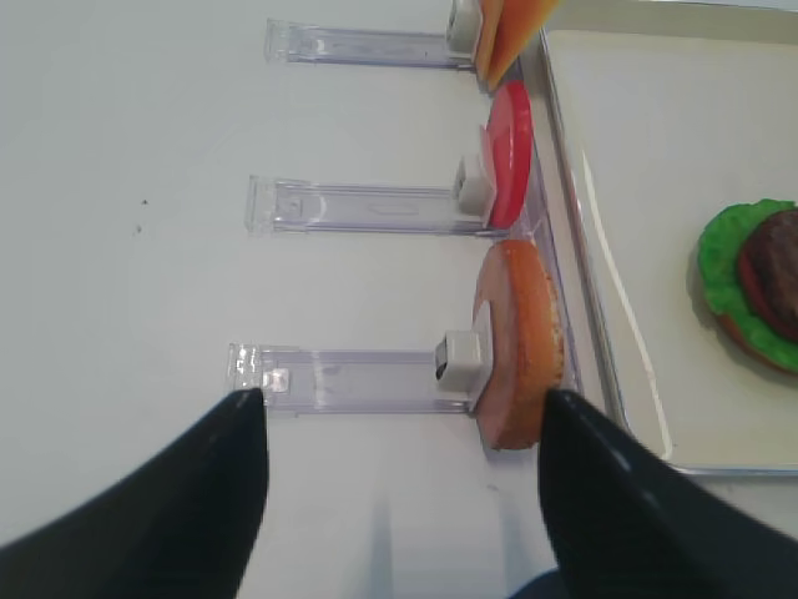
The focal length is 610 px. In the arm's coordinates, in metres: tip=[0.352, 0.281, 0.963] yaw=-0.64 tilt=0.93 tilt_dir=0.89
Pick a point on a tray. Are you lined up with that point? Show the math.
Tray: at (668, 111)
Where the gripper would land if it went straight down: (380, 549)
Offset right in the image ≈ 0.210 m
Offset up in the image ≈ 0.294 m
Image right, in the arm's axes = (cos(yaw), sin(yaw)) = (cos(-0.64), sin(-0.64)) = (0.802, -0.597)
Image up, in the arm's axes = (-sin(yaw), cos(yaw)) = (0.597, 0.802)
Move = offset right × image right + offset up × image up = 0.210 × (0.802, -0.597) + 0.294 × (0.597, 0.802) = (0.344, 0.110) m
New position = tip + move = (0.352, 0.281) + (0.344, 0.110) = (0.696, 0.391) m
Length of the move = √(0.344² + 0.110²) = 0.361 m
Lined up (within 0.02 m)? 0.361 ≥ 0.02, so no
